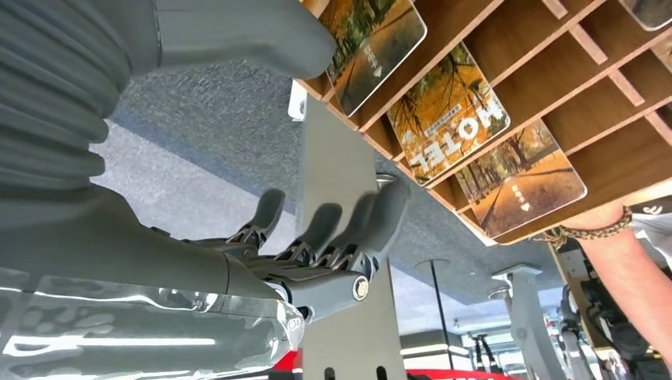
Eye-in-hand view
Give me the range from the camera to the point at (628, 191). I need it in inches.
around 6.3 inches
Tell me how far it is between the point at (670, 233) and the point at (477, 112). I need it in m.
around 0.781 metres
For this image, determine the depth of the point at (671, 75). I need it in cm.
around 13.4 centimetres
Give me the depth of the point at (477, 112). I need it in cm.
around 15.5 centimetres
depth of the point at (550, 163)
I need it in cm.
around 16.6 centimetres
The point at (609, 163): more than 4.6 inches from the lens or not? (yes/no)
yes
